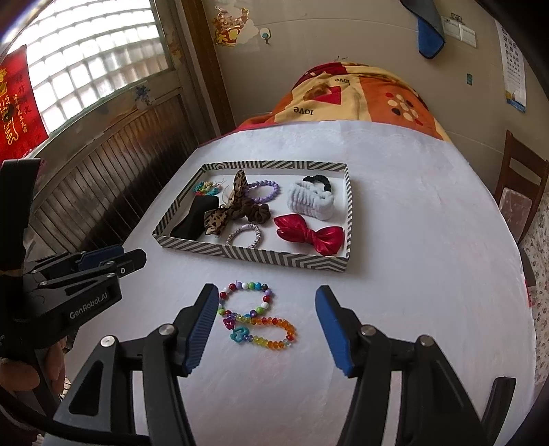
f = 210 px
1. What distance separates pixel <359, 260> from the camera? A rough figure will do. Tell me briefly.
28 cm, roughly.
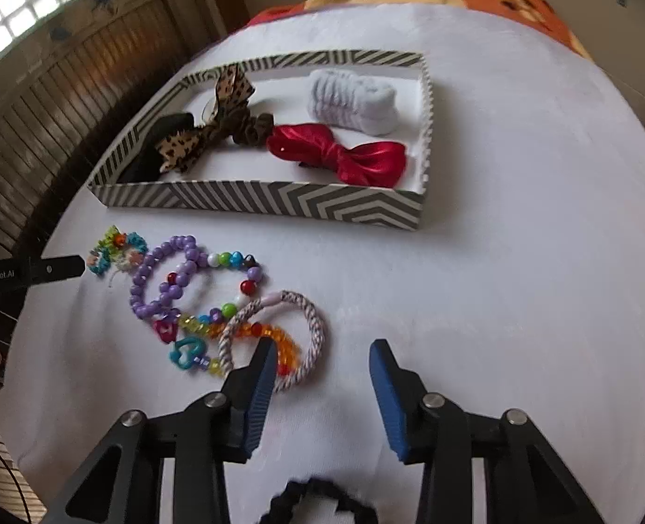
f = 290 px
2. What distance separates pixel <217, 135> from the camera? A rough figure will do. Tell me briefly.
23 cm, roughly.
